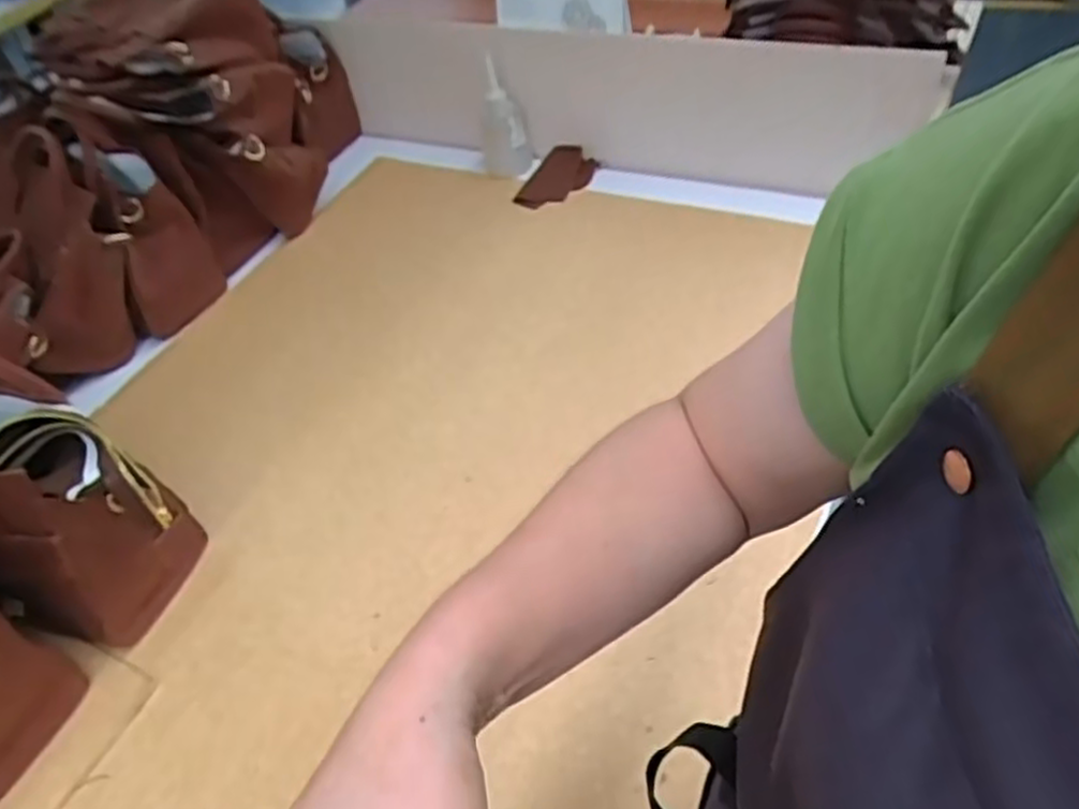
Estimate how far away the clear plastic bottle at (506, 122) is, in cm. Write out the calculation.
Edge pixels: (489, 54), (494, 176)
Actual size: about 16.5 cm
Apparent size = sqrt((494 - 489)^2 + (176 - 54)^2) = 122 px
Focal length: about 810 px
Depth = focal length * actual size / apparent size = 810 * 16.5 / 122 = 109.5 cm
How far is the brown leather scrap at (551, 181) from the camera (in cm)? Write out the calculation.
Edge pixels: (581, 147), (530, 209)
Actual size: about 10.8 cm
Apparent size = sqrt((581 - 530)^2 + (209 - 147)^2) = 80 px
Depth = focal length * actual size / apparent size = 810 * 10.8 / 80 = 109.3 cm
